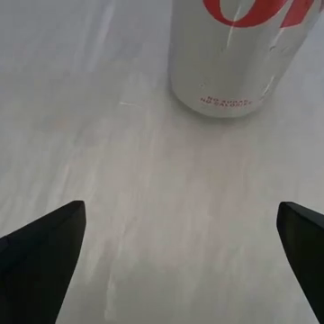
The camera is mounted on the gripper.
Input: Verify: the silver Diet Coke can at [241, 54] has smaller depth from the camera than the point at [80, 218]. Answer in JSON.
Output: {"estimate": false}
Input: dist the silver Diet Coke can at [241, 54] to the point at [80, 218] (cm)? Answer in JSON.
Output: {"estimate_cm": 9.9}
Input: At what distance from the camera does the point at [163, 247] appear (cm)? Answer in JSON.
Output: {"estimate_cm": 14.9}
Input: What distance separates the point at [114, 190] from the camera (cm)? Answer in JSON.
Output: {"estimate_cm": 15.9}
Input: Distance, the point at [109, 100] to the point at [114, 190] (cm)? Answer in JSON.
Output: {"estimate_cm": 5.9}
Input: Looking at this photo, what's the depth of the point at [173, 87] (cm)? Answer in JSON.
Output: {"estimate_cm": 17.7}
Input: How far off is the point at [109, 100] from whoever took this picture (cm)? Answer in JSON.
Output: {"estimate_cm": 18.2}
Input: Depth reading at the point at [291, 116] (cm)? Answer in JSON.
Output: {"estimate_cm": 18.4}
